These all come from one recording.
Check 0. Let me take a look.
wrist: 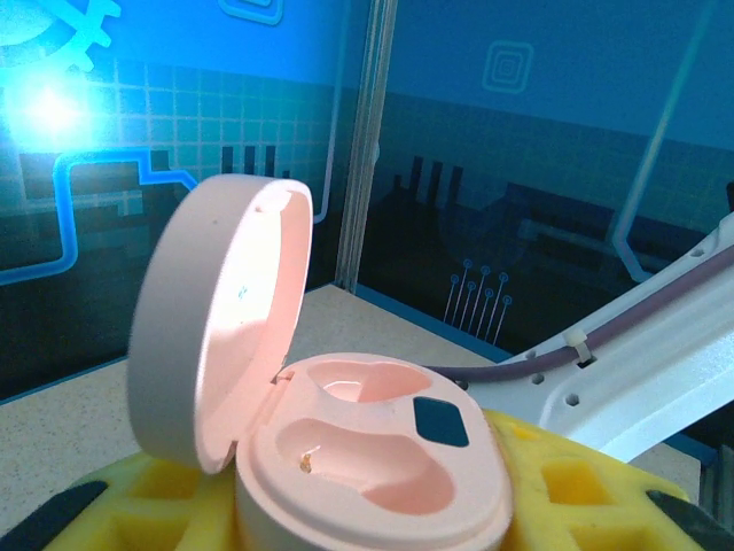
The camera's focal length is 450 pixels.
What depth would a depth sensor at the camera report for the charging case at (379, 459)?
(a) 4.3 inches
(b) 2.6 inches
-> b
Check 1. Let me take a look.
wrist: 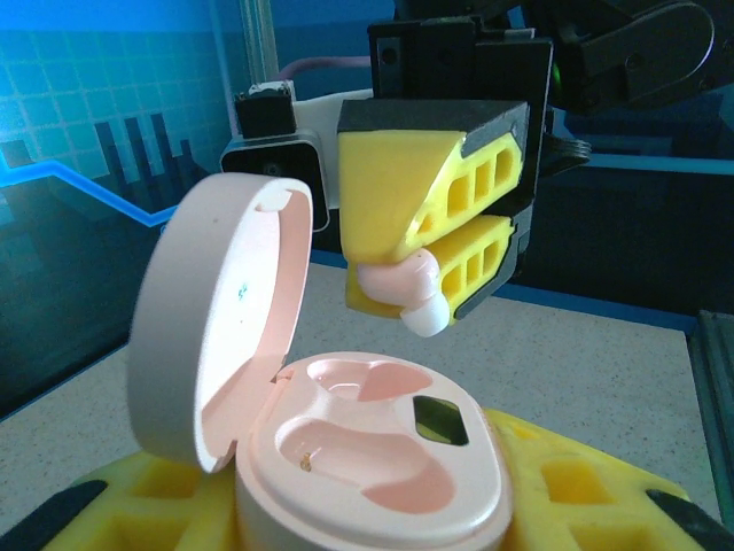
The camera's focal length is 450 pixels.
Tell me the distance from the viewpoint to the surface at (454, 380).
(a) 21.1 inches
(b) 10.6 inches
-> a
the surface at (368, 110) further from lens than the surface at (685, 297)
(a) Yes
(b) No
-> b
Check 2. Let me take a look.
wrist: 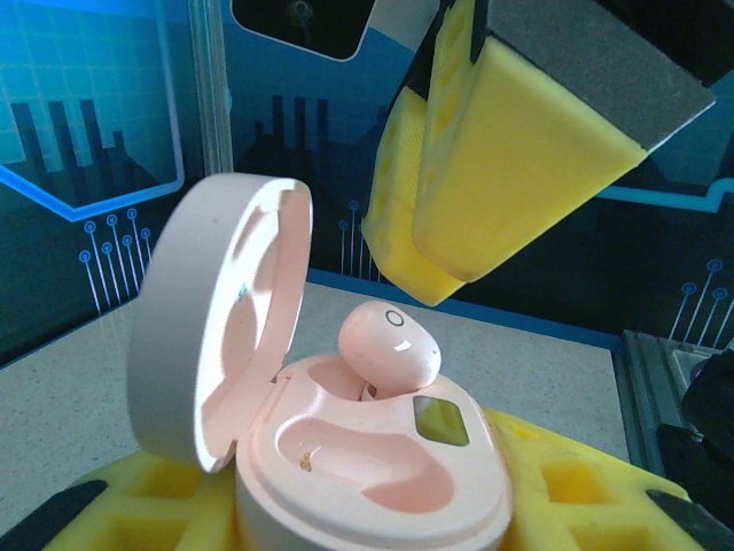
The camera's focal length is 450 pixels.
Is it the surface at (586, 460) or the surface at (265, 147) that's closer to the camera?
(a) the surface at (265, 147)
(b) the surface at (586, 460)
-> b
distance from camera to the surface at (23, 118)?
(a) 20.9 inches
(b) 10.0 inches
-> a
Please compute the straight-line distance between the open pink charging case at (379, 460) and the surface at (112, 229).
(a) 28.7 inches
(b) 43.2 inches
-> a
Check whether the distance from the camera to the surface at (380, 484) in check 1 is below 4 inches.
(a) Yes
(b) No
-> a
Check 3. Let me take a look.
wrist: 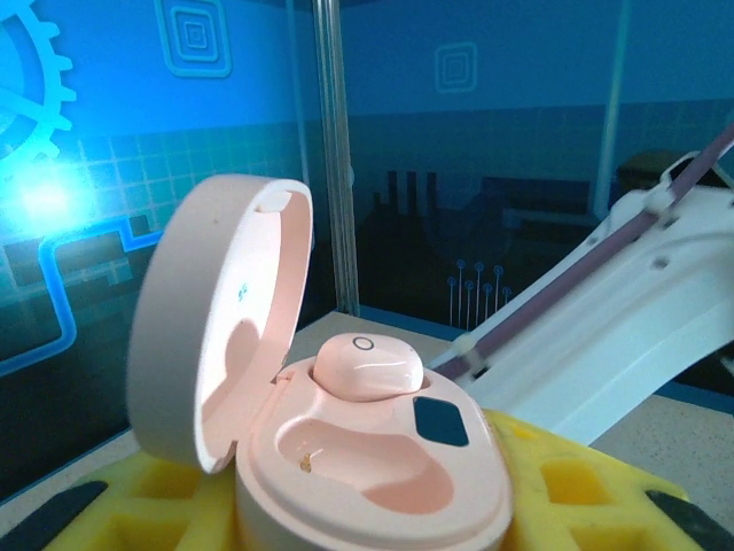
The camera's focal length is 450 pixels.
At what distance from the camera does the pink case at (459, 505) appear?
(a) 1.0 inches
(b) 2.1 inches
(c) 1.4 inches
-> b
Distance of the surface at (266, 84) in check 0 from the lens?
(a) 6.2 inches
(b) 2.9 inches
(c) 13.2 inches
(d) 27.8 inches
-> d
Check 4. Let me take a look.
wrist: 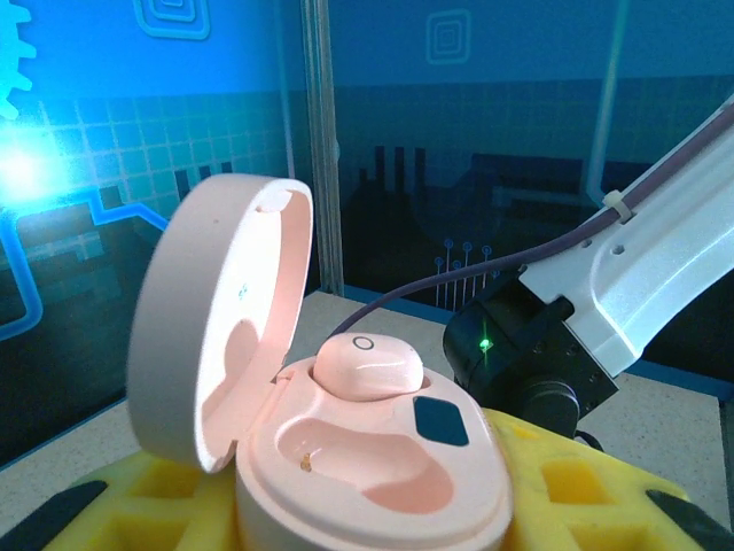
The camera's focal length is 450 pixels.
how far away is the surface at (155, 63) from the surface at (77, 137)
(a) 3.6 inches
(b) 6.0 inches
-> b
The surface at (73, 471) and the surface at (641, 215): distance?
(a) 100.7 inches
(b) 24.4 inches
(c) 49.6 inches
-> b
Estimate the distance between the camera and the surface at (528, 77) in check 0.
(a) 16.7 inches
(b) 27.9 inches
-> b
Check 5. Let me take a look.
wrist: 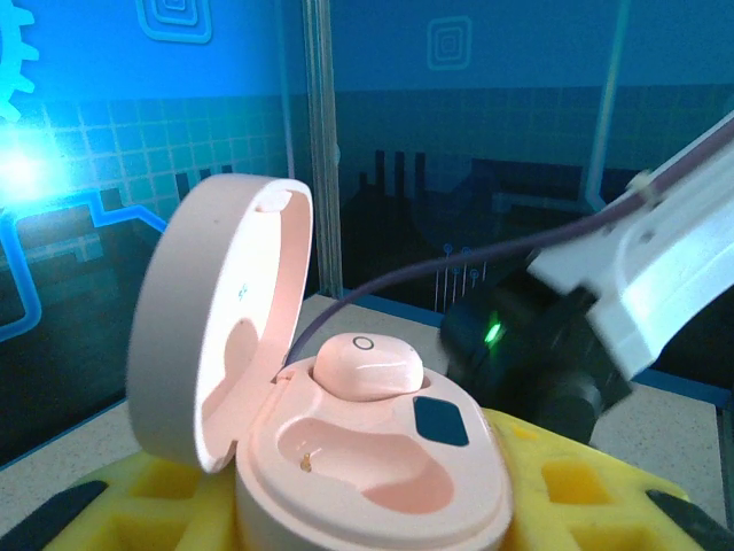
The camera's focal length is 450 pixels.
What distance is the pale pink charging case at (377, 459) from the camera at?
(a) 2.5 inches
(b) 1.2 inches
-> a
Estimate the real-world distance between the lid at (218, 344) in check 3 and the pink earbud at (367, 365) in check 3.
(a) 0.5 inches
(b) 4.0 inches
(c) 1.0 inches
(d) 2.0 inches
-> c
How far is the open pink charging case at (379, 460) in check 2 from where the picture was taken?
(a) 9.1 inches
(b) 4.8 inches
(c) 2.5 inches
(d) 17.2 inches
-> c
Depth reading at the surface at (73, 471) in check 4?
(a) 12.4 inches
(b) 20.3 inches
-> b
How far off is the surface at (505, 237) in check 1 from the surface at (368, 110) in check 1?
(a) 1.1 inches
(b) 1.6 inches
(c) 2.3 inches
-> c
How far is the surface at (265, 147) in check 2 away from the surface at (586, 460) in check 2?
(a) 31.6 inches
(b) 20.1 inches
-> a
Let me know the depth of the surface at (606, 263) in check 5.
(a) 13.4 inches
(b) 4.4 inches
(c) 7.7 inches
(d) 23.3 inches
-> c
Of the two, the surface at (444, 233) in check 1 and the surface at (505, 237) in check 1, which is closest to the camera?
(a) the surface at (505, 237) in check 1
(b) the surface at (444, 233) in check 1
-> b
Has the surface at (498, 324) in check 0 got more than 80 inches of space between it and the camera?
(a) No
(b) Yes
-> a
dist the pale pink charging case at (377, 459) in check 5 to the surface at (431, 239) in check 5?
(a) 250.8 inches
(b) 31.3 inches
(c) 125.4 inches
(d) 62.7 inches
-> b
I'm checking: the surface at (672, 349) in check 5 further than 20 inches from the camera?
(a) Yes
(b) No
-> a
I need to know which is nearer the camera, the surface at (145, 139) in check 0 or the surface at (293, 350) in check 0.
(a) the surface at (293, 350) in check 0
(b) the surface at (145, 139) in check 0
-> b
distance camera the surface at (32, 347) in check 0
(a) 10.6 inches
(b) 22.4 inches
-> b
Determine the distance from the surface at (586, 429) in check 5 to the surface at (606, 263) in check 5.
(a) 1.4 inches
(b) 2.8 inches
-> b
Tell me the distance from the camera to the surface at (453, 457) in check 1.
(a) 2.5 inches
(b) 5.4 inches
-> a
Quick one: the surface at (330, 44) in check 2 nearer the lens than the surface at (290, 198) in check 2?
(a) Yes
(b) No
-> b
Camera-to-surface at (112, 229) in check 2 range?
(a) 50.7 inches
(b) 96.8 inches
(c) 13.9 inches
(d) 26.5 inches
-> d
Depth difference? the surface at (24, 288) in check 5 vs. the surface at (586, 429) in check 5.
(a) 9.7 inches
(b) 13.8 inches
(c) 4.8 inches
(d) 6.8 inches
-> b
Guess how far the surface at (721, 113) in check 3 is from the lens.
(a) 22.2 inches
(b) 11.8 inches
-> a
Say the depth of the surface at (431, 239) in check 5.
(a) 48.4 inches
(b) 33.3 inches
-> b
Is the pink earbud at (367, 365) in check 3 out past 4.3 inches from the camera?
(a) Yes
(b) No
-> b
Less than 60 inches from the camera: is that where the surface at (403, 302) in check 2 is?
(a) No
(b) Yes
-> b
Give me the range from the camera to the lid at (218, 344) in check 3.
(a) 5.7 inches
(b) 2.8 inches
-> b
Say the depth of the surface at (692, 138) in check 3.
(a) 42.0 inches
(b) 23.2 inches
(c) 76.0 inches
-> b
